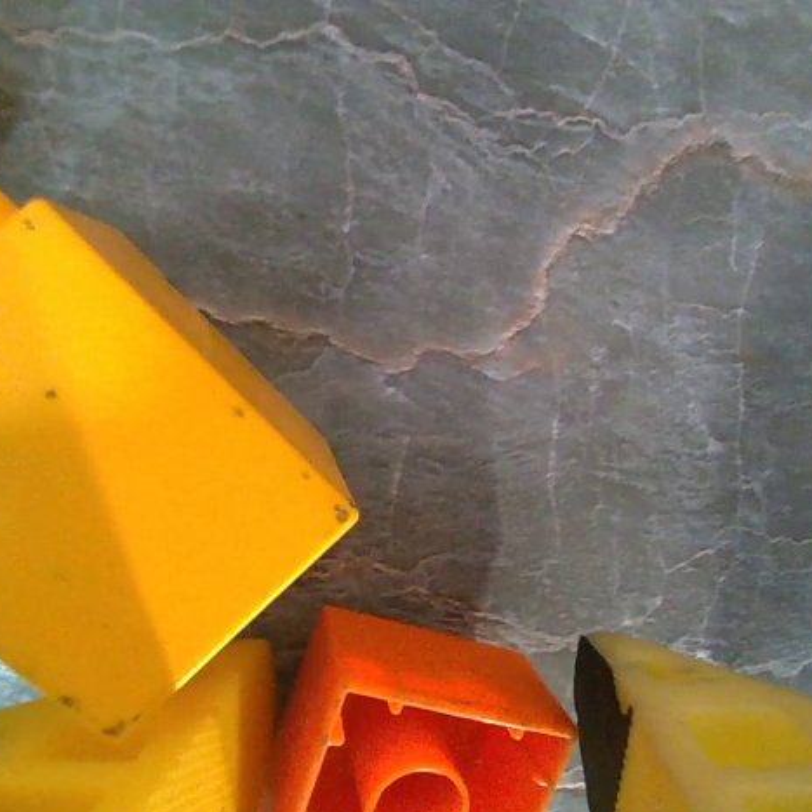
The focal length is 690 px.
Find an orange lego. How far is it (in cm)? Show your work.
Position in the image: (416, 731)
Edge pixels: (284, 716), (556, 780)
Size in pixels = √((556 - 284)² + (780 - 716)²) = 279 px
True size ≈ 3.6 cm
Distance from the camera = focal length · true size / size in pixels = 690 · 3.6 / 279 = 8.9 cm
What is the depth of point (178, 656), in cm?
6.1
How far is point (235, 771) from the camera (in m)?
0.080
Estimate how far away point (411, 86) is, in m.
0.088
